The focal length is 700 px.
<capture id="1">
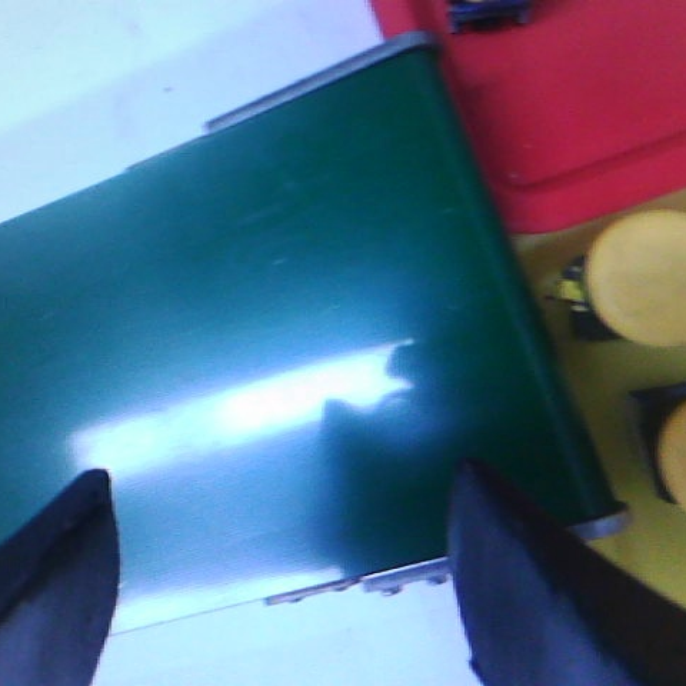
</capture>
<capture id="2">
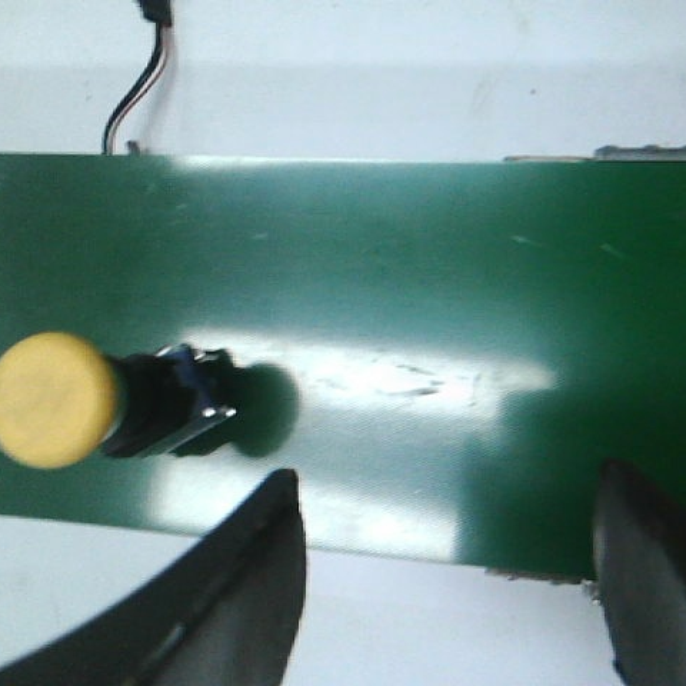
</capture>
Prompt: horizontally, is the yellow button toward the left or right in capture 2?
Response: left

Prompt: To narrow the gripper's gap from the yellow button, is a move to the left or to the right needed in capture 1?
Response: right

